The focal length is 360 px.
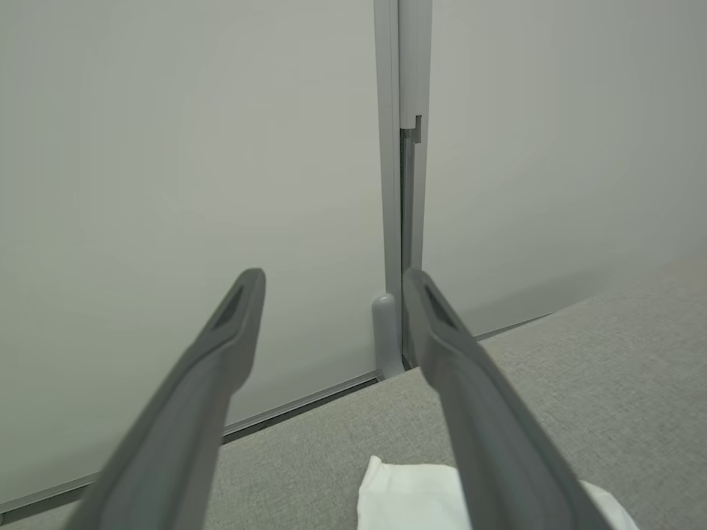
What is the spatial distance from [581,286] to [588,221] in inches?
6.49

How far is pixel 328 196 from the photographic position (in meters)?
0.465

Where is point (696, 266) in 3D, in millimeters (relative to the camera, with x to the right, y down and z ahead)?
(376, 1, 388)

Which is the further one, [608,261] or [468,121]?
[608,261]

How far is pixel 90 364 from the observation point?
461 millimetres

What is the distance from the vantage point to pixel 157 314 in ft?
1.507

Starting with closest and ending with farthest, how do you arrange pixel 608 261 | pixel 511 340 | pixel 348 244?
pixel 511 340 → pixel 348 244 → pixel 608 261

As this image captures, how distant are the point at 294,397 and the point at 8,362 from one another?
39.4 cm

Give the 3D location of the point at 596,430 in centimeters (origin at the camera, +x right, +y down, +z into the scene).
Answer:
(15.5, 10.6, 23.1)

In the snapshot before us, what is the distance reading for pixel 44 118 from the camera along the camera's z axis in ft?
1.054

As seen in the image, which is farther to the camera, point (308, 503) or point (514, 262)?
point (514, 262)

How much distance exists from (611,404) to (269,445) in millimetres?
237

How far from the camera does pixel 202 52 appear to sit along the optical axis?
0.341m

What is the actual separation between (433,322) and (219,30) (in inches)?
14.98

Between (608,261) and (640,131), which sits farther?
(608,261)

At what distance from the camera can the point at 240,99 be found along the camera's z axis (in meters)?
0.374

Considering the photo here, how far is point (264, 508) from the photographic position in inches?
8.45

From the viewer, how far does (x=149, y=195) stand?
0.388 meters

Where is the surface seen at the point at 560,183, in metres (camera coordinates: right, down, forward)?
(0.343, -0.135, 0.594)

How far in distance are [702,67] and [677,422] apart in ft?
2.203

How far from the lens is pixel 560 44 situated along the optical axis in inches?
18.49

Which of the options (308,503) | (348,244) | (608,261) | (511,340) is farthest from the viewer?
(608,261)

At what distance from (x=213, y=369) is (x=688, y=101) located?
0.859m
